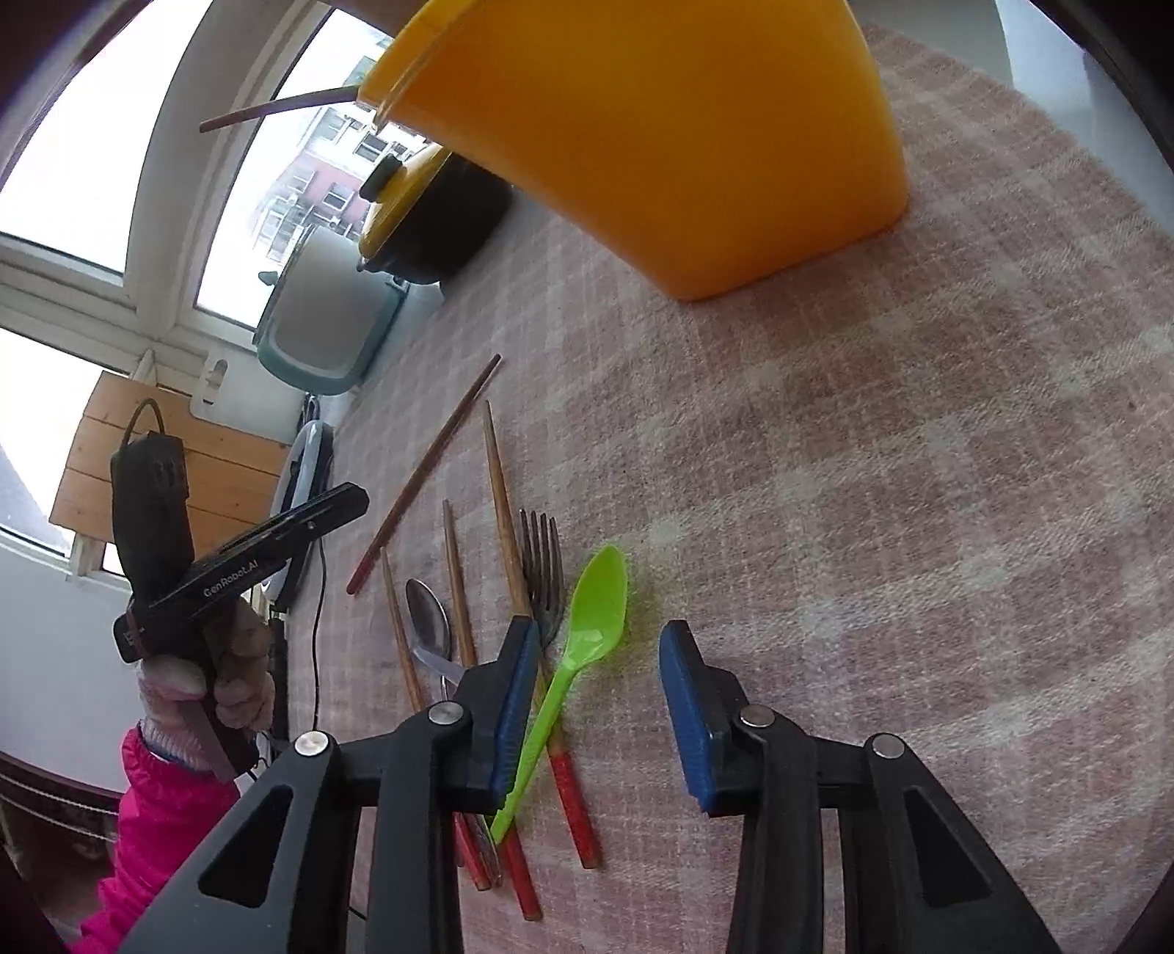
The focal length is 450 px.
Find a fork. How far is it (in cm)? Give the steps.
Position in the image: (540, 531)
Endpoints: (535, 512), (552, 640)
Size in pixels = sqrt((552 - 535)**2 + (640 - 512)**2) = 129 px
Actual size ~ 5.1 cm
Distance from the camera = focal length * actual size / size in pixels = 450 * 5.1 / 129 = 17.8 cm
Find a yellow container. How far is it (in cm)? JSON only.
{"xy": [723, 144], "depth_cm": 8.8}
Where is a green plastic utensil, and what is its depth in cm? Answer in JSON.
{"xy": [601, 591], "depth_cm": 14.6}
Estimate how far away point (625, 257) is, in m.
0.146
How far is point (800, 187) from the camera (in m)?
0.100
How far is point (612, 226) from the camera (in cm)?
12.5
